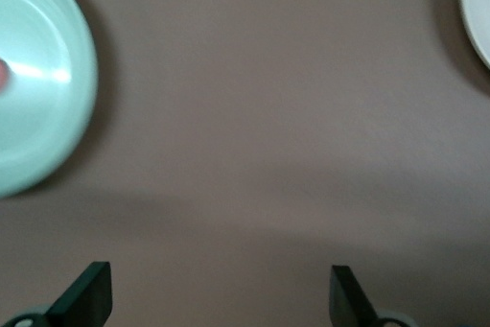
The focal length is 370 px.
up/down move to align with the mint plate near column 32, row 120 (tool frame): up: 3 in
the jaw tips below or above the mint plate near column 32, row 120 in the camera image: below
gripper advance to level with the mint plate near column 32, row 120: 6 in
